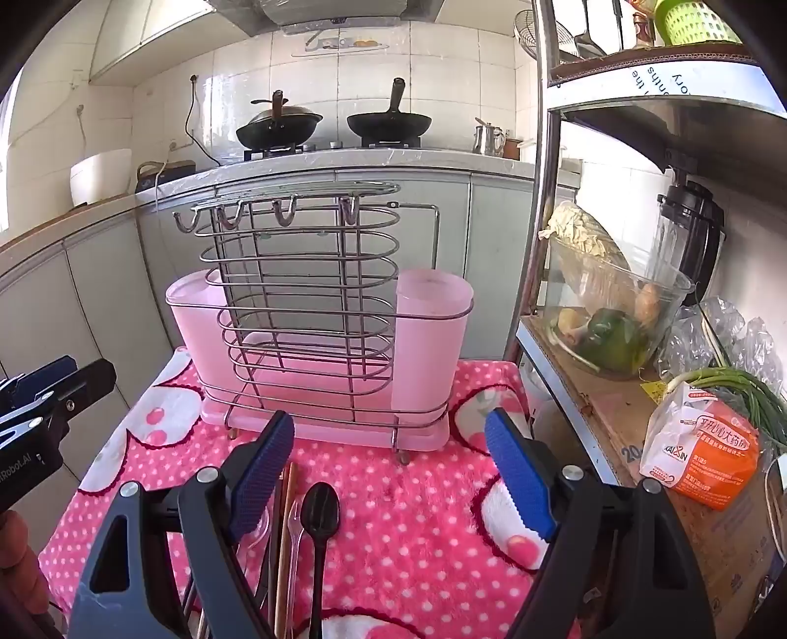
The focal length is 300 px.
Measured from the camera, the pink cup at pixel (x=427, y=349) is 22.1cm away.
From the image, the width of the pink cup at pixel (x=427, y=349) is estimated at 5.0cm.
The black spoon at pixel (x=320, y=502) has a depth from the camera of 21.6cm.
Measured from the camera, the pink utensil holder at pixel (x=203, y=335) is 24.0cm away.
The maximum extent of the pink cup at pixel (x=427, y=349) is roughly 13.3cm.
